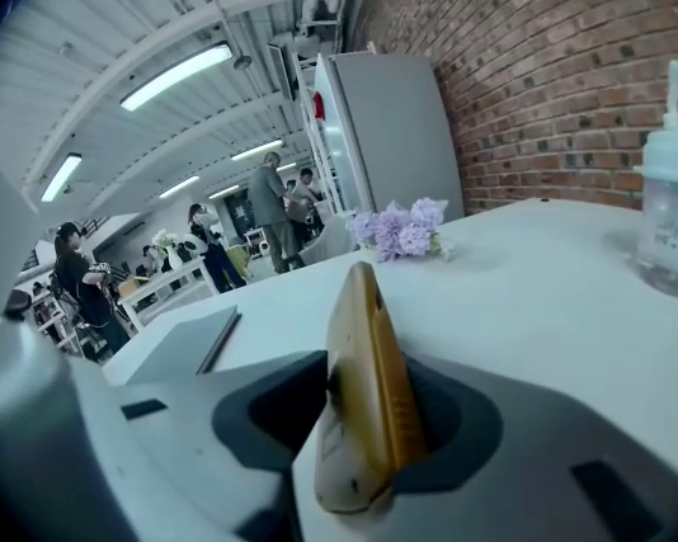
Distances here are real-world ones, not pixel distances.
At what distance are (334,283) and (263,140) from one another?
5197mm

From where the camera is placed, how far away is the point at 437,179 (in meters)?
0.798

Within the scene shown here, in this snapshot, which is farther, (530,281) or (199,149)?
(199,149)

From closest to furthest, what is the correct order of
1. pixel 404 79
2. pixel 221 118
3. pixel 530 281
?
1. pixel 530 281
2. pixel 404 79
3. pixel 221 118

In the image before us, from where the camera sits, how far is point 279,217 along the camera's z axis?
2.242 metres

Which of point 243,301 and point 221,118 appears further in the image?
point 221,118

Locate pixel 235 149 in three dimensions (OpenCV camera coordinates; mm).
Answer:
(-2586, -2883, 3900)

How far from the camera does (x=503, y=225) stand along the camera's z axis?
1.005 feet

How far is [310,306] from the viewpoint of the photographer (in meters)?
0.273

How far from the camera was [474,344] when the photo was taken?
128mm

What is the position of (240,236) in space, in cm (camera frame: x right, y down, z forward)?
(-267.3, -88.9, 491.2)

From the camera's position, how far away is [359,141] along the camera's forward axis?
70.6cm

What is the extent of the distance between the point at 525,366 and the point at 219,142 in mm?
5041

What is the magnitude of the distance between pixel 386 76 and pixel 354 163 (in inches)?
18.19

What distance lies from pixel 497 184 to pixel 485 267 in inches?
31.23

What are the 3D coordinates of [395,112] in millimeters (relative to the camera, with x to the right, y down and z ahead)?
(239, -711, 671)

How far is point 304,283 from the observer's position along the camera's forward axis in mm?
360

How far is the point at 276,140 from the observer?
362.4cm

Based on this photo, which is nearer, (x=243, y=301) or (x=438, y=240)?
(x=438, y=240)

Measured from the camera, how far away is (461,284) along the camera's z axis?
20.0 cm

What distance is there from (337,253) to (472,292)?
984 mm

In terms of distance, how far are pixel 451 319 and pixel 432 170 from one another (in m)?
0.882

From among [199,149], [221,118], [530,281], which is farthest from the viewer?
[199,149]
